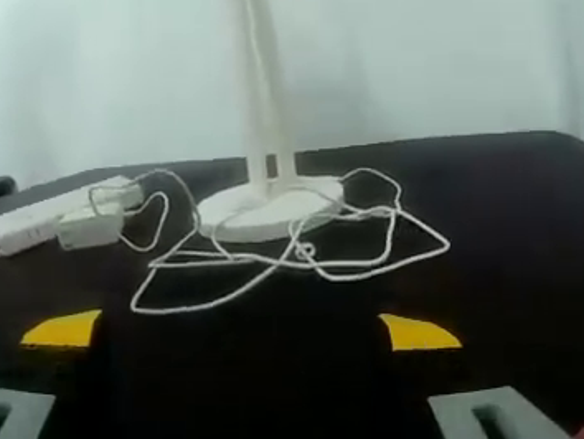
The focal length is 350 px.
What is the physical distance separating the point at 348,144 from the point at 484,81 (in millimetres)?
274

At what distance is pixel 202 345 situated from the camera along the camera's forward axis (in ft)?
0.529

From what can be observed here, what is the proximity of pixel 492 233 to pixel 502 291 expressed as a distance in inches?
2.72

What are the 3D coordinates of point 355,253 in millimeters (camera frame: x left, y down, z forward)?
(-43, 23, 231)

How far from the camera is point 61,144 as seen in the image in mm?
941

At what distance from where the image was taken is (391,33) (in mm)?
518

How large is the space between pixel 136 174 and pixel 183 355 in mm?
617

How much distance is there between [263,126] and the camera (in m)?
0.313

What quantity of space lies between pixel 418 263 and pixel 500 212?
0.100 metres

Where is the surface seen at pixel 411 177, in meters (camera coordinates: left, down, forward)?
(-0.134, -0.043, 0.371)

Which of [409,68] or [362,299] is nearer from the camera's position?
[362,299]

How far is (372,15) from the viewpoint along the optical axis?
51.6 centimetres

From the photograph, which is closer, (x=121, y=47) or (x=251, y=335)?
(x=251, y=335)

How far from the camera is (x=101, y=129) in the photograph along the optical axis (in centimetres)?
84.2

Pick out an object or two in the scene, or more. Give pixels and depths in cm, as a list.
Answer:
- lamp (264, 75): 30.1 cm

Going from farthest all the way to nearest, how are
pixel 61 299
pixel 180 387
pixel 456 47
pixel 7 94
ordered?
pixel 7 94 > pixel 456 47 > pixel 61 299 > pixel 180 387

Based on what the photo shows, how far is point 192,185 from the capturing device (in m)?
0.496

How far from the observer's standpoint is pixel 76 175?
2.645 feet
